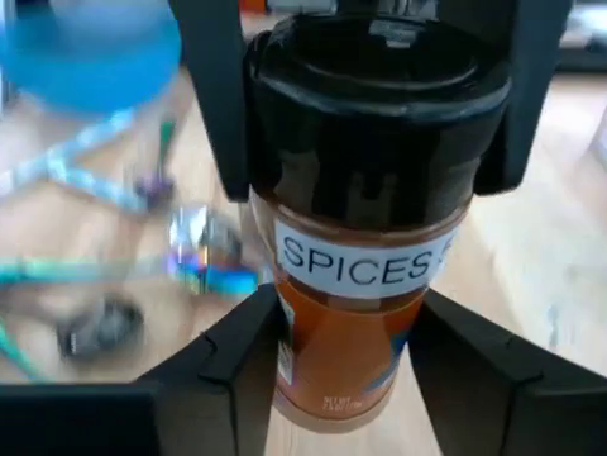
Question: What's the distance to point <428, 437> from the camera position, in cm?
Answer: Approximately 17.7 centimetres.

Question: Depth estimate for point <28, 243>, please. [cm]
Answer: It's 24.5 centimetres away.

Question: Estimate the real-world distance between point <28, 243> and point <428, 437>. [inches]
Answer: roughly 9.7 inches

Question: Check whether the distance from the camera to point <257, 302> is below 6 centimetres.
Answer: no

